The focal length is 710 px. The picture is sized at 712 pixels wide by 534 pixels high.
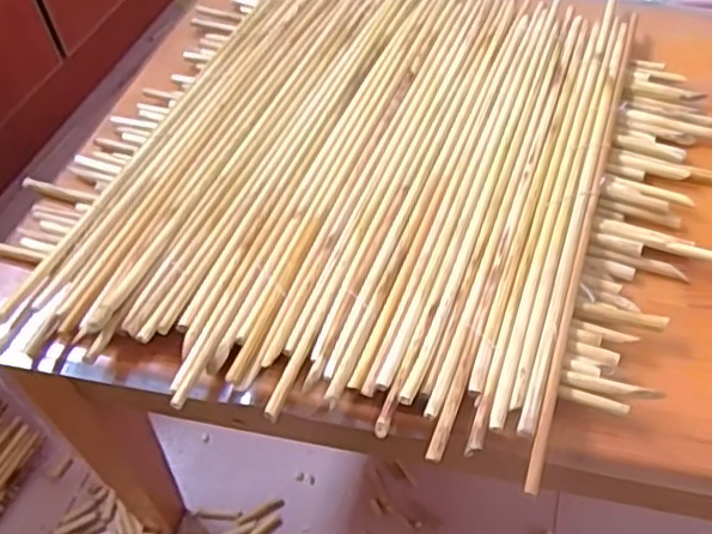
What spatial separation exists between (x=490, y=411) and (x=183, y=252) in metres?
0.269

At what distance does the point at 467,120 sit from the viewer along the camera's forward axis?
2.108 feet

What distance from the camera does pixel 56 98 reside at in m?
1.332

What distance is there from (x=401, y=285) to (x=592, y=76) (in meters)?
0.313

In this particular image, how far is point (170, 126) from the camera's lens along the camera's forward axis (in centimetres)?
66.7

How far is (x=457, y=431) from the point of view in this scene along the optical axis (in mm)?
451

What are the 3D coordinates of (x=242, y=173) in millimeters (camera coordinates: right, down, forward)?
(-93, -80, 621)

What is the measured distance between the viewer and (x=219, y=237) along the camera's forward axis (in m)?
0.575

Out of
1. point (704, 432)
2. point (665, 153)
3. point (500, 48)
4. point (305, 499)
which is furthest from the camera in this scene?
point (305, 499)

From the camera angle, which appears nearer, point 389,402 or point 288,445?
point 389,402

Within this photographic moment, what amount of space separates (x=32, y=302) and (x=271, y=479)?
1.512ft

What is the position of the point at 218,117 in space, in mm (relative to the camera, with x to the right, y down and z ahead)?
(-121, -135, 666)

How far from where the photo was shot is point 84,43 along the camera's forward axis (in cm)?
133.7

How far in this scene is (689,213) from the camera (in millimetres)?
584

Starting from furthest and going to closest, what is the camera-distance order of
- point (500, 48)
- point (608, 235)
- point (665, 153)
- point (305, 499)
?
1. point (305, 499)
2. point (500, 48)
3. point (665, 153)
4. point (608, 235)

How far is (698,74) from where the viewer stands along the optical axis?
0.709 meters

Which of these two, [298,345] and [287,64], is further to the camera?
[287,64]

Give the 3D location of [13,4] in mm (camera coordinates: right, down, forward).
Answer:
(-519, -404, 1165)

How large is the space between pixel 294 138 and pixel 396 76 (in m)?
0.124

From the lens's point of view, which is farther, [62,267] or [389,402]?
[62,267]

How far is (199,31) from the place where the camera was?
78.4 cm

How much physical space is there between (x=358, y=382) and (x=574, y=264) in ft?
0.620

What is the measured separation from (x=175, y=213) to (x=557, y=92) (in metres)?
0.360
